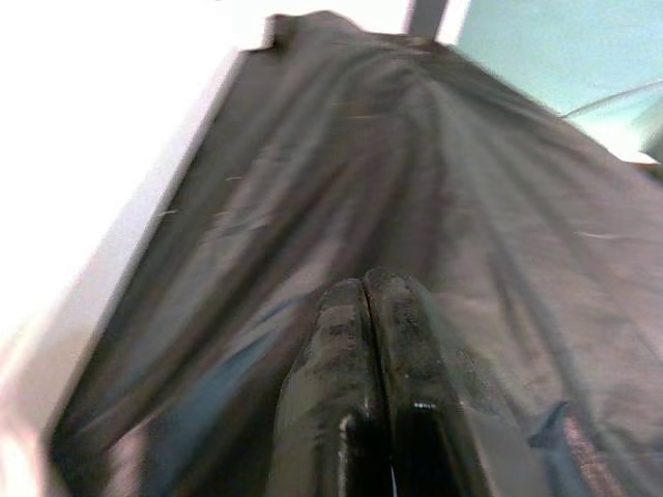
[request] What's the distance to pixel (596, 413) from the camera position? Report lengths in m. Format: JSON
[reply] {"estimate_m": 0.132}
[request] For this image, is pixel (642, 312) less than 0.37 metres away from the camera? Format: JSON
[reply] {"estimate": true}
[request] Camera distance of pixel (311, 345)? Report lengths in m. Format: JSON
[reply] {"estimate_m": 0.071}
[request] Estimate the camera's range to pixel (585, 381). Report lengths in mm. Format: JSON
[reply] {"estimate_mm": 138}
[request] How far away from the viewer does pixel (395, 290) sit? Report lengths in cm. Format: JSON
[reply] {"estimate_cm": 7.9}
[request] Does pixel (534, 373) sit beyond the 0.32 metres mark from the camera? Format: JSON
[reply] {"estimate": false}
